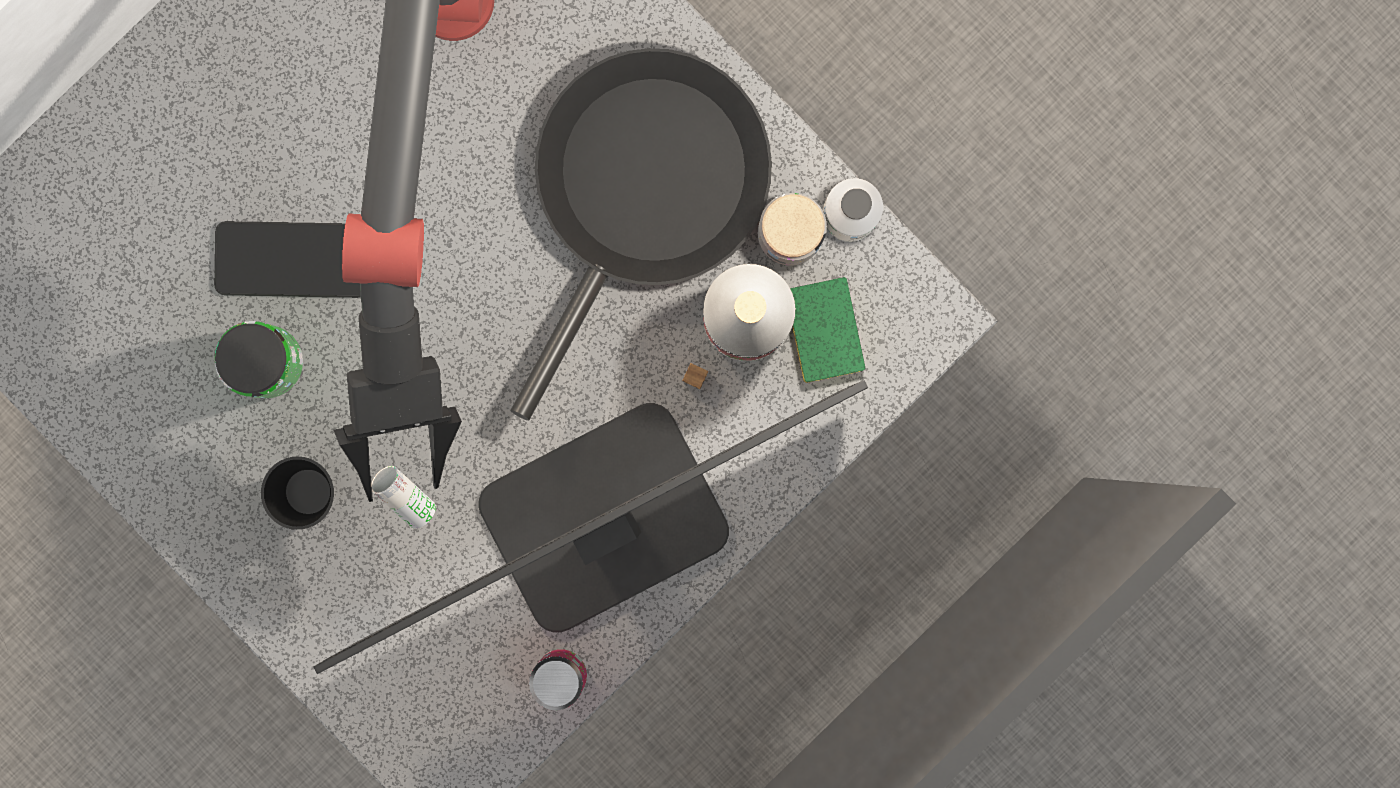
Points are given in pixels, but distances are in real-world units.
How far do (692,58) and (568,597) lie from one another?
0.56m

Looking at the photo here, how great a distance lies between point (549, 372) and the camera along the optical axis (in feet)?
12.05

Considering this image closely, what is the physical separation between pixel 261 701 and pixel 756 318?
4.537 feet

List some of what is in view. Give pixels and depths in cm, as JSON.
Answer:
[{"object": "phone", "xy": [281, 260], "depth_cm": 373.1}, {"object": "pan", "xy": [646, 180], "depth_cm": 373.7}]

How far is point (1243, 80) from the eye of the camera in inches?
180.94

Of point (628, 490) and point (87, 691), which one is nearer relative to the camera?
point (628, 490)

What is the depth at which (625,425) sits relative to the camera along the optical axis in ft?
12.23

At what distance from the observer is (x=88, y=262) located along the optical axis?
12.269 feet

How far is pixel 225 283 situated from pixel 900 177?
1146 mm

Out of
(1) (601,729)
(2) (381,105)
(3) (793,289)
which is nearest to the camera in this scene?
(2) (381,105)

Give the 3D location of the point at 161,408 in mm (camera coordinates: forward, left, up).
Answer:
(3737, 550, -15)

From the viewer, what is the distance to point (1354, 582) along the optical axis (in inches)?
180.58

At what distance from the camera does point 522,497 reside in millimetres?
3726

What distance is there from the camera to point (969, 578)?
4587 millimetres

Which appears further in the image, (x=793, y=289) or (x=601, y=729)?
(x=601, y=729)

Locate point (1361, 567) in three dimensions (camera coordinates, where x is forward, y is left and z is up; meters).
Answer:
(4.587, -0.830, -0.218)

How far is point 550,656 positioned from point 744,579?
995mm

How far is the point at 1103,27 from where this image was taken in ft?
15.08
